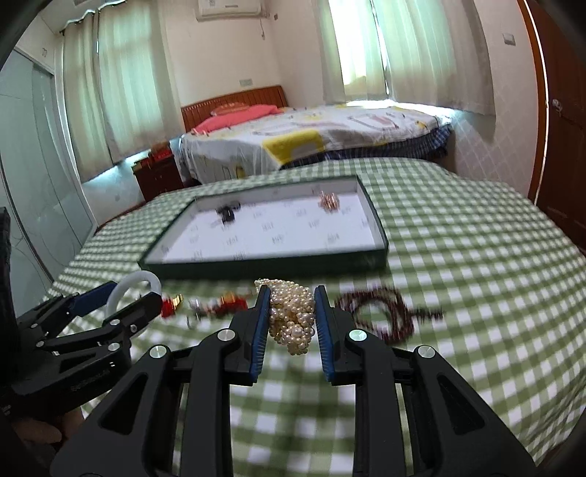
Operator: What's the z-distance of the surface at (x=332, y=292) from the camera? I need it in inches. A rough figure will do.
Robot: About 9 in.
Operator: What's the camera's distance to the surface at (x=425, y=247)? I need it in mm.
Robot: About 250 mm.
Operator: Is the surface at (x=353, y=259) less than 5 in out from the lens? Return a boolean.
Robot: False
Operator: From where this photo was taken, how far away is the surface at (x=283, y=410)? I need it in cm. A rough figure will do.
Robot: About 13 cm.
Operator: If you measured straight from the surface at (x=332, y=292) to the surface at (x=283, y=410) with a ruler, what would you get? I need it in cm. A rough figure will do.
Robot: About 13 cm.
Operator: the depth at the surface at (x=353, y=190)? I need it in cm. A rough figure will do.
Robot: About 39 cm.
